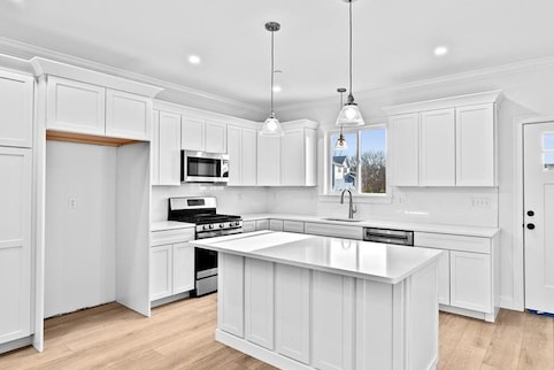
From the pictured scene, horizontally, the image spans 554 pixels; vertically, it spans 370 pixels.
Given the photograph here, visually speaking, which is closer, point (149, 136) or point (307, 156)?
point (149, 136)

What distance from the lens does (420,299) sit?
2325 mm

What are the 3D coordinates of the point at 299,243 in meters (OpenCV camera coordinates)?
(0.19, 0.49, 3.03)

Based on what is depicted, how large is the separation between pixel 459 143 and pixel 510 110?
66 cm

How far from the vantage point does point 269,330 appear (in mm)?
2782

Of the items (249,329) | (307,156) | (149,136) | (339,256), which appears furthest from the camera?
(307,156)

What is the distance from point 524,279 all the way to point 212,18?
4.14 meters

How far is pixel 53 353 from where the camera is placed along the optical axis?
9.96 feet

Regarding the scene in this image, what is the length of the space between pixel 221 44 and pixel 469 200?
330 centimetres

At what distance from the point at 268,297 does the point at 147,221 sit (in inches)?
69.8

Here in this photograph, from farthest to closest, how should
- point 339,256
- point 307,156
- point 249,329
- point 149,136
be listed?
point 307,156 → point 149,136 → point 249,329 → point 339,256

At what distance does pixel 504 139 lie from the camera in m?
3.96

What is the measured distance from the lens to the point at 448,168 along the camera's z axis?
4.08 meters

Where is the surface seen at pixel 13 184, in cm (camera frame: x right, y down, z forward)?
(-215, -1, 300)

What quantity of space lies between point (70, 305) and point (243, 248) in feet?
8.06

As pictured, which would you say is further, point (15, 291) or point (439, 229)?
point (439, 229)

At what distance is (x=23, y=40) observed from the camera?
3.37 m

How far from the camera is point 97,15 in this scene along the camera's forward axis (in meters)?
2.87

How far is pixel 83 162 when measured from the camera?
158 inches

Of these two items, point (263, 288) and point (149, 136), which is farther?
point (149, 136)

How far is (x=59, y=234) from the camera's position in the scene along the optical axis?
12.7 feet

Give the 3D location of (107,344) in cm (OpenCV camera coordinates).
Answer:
(-148, 139, 321)

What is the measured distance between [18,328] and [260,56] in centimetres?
327
